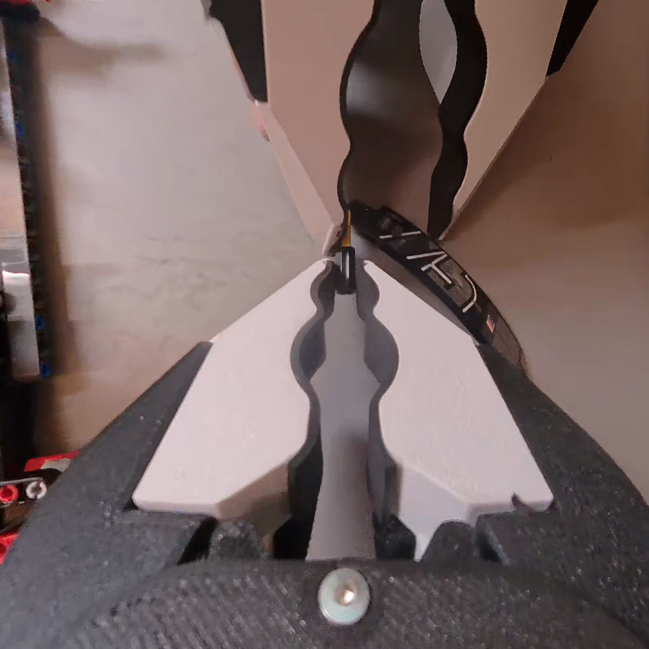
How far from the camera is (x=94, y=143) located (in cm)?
15.4

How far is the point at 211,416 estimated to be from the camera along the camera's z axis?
80 millimetres

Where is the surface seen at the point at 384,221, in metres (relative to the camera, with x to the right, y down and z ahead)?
(0.023, -0.040, 0.161)

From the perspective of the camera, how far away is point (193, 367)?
91 millimetres

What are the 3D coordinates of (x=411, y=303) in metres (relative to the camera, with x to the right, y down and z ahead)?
(0.023, -0.006, 0.109)

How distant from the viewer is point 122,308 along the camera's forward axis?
0.518 feet

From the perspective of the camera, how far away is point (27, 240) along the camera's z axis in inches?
5.63

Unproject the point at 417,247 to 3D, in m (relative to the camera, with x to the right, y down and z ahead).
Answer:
(0.036, -0.030, 0.159)

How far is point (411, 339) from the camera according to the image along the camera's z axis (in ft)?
0.317

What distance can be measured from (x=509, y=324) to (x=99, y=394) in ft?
0.530

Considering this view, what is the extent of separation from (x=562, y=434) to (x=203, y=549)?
0.201ft

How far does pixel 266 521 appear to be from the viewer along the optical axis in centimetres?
7.2

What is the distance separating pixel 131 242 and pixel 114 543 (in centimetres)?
12.0

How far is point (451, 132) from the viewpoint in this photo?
12.3cm

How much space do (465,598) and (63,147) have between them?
17.6 cm

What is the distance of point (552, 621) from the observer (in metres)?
0.049
